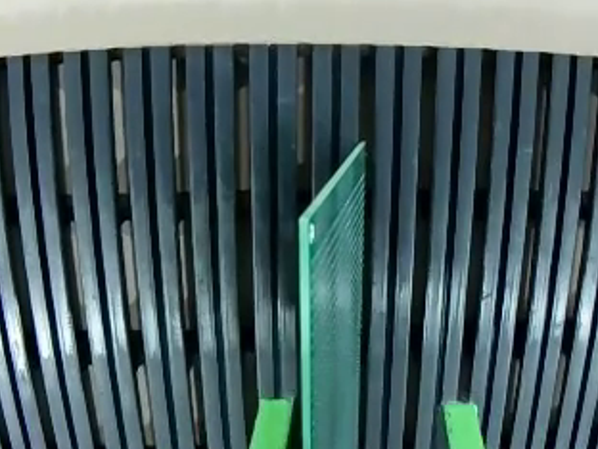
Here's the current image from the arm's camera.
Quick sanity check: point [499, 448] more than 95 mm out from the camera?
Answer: Yes
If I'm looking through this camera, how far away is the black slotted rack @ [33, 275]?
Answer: 182 mm
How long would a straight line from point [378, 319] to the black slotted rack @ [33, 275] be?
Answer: 98 mm
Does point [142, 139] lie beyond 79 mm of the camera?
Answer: Yes
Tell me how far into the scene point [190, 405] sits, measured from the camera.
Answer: 197 mm
